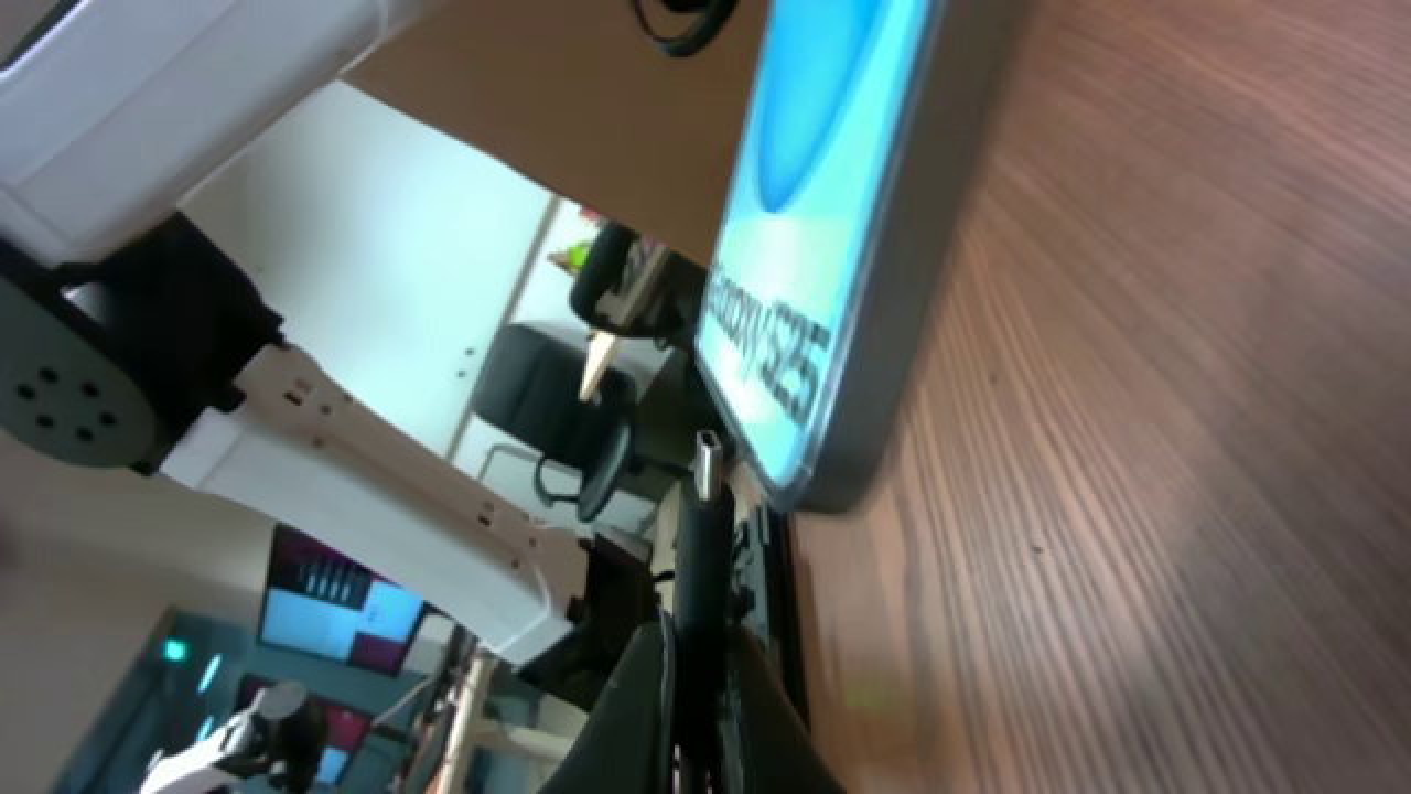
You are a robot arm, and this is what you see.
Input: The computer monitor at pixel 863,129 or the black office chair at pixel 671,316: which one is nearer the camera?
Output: The computer monitor
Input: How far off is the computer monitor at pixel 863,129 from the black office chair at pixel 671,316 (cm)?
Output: 196.7 cm
